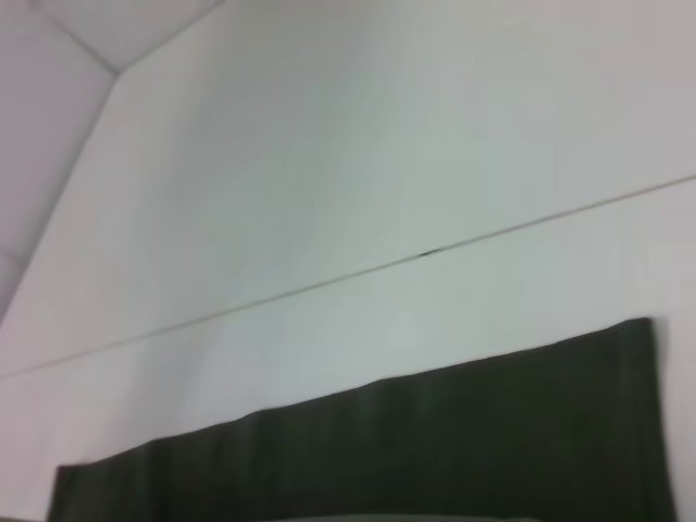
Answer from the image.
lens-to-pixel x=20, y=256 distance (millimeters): 1004
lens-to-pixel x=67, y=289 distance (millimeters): 847
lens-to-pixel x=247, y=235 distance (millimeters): 633
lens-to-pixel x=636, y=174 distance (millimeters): 393
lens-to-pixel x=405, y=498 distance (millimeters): 373
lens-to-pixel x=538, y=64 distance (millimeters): 499
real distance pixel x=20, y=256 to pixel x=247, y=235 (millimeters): 547
